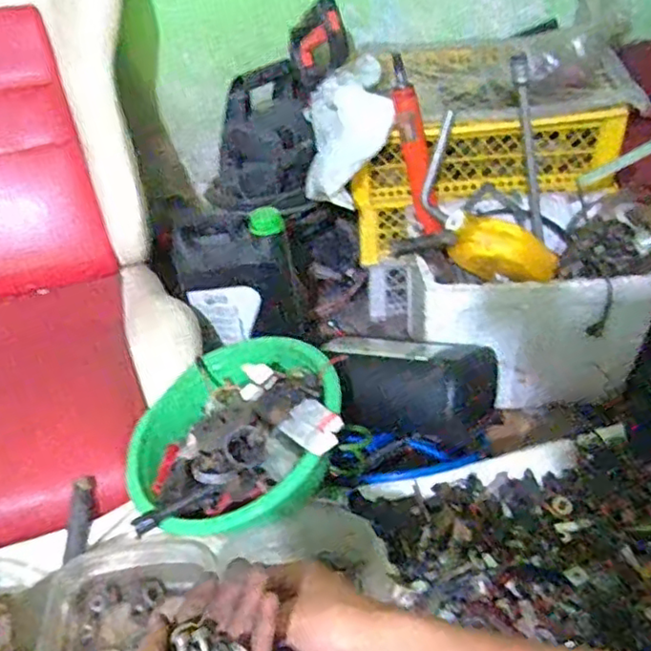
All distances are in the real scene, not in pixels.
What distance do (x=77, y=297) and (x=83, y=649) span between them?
0.606 meters

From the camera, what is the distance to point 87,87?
3.435 ft

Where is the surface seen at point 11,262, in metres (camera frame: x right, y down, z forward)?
(-0.545, -0.109, 1.088)

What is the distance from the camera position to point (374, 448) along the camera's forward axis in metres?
0.852

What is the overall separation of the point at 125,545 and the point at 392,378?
15.14 inches

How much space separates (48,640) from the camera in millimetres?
647

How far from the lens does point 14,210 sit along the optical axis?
107.5 cm

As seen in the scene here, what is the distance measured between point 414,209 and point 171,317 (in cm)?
41.9

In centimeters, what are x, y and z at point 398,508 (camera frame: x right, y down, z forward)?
(8.8, 22.1, 75.6)

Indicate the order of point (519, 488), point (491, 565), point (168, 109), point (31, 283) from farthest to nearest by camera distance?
point (168, 109) → point (31, 283) → point (519, 488) → point (491, 565)

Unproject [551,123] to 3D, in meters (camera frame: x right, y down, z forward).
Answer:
(0.366, -0.327, 1.014)

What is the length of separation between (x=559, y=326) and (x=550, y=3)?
0.617m

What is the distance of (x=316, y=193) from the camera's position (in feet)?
3.287

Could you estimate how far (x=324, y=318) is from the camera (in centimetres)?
118.4

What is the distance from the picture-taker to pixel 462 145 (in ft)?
3.272

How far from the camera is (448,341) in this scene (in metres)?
0.959

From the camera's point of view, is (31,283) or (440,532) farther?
(31,283)

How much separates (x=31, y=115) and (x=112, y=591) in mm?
782

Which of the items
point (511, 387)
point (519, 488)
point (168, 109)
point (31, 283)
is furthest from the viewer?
point (168, 109)

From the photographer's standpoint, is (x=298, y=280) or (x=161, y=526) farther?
(x=298, y=280)

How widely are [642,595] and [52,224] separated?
40.70 inches

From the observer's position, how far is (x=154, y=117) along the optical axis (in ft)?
4.213

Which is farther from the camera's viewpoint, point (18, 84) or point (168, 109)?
point (168, 109)
